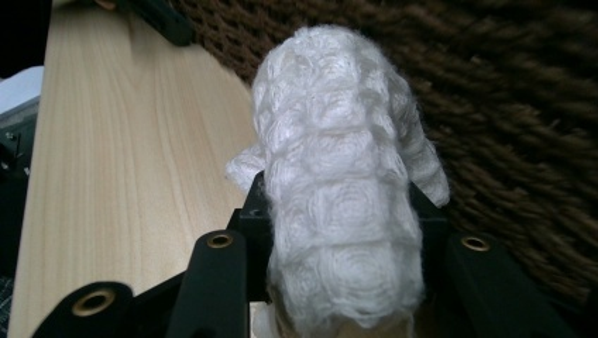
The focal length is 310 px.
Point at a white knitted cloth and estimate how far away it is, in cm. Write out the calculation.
Pixel: (342, 151)
Edge pixels: (285, 43), (390, 315)
Size in the image = sqrt((390 - 285)^2 + (315 - 43)^2) = 292 px
Physical size ≈ 6.8 cm
Distance from the camera = focal length * physical size / size in the image = 310 * 6.8 / 292 = 7.2 cm
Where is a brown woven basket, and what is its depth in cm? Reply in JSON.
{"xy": [495, 58], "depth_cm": 6.8}
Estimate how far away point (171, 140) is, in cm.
18.5
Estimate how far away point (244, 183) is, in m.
0.113
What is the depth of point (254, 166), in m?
0.107
